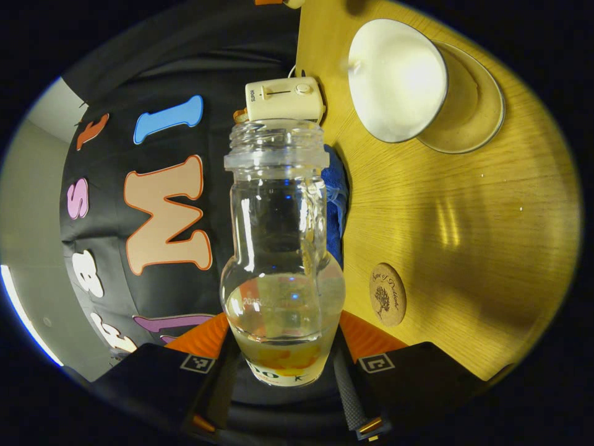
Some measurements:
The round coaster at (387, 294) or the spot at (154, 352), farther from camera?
The round coaster at (387, 294).

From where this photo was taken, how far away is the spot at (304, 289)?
7.6 cm.

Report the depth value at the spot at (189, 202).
49.5 cm.

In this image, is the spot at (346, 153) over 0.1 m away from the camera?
Yes.

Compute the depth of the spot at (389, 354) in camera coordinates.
6.4 cm.

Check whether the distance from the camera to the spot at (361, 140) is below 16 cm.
No.

